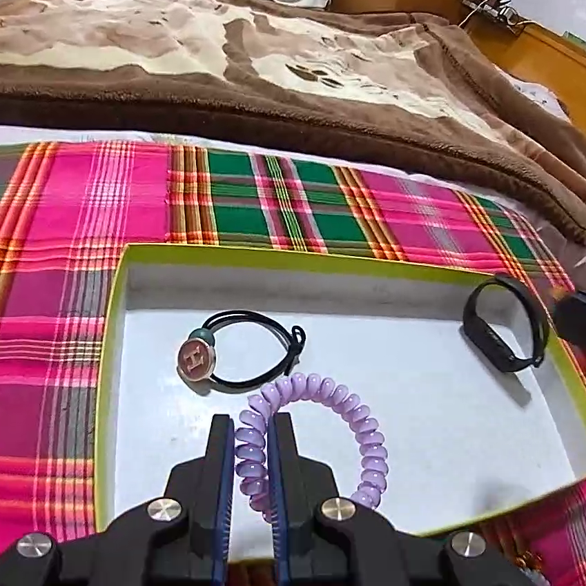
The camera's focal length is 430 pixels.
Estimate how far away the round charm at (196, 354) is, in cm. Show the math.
Physical size ≈ 2.1 cm
Edges: (196, 337), (196, 382)
Apparent size = 382 − 337 = 45 px
Distance from the camera = focal length × physical size / apparent size = 430 × 2.1 / 45 = 20.1 cm
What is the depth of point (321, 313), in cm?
24.5
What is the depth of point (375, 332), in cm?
24.5
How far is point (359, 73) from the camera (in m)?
0.908
